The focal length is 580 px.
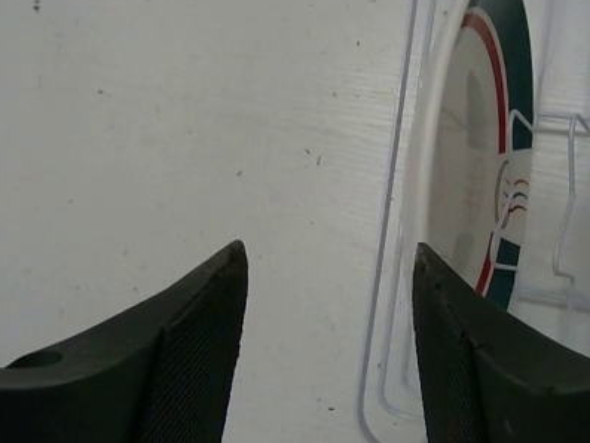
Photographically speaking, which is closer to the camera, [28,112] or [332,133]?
[332,133]

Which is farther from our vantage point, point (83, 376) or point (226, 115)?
point (226, 115)

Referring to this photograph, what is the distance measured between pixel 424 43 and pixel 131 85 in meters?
0.24

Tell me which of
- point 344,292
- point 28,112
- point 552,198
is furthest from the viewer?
point 28,112

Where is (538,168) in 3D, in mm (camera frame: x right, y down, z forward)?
(157, -34, 360)

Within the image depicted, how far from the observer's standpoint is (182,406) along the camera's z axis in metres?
0.10

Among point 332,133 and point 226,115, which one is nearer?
point 332,133

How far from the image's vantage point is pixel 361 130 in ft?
1.33

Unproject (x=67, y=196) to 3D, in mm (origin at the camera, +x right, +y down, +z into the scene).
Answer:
(-185, -21, 495)

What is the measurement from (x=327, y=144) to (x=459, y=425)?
0.34m

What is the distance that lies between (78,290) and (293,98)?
9.12 inches

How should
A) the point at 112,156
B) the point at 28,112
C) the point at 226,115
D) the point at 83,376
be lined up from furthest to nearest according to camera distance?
the point at 28,112 > the point at 112,156 > the point at 226,115 > the point at 83,376

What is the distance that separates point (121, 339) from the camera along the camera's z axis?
0.292 feet

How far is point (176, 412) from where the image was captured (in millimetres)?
93

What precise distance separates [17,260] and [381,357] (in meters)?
0.32

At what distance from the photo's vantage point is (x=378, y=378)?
392mm

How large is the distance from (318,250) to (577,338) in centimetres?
17.8

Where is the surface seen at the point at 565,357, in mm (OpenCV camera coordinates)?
(37, 19, 78)

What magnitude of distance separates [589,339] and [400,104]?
0.639 ft

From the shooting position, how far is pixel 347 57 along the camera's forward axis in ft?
1.35

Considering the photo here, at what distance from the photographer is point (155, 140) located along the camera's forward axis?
46.7 cm

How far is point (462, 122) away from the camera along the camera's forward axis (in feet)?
0.69

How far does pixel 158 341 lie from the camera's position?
0.288 ft
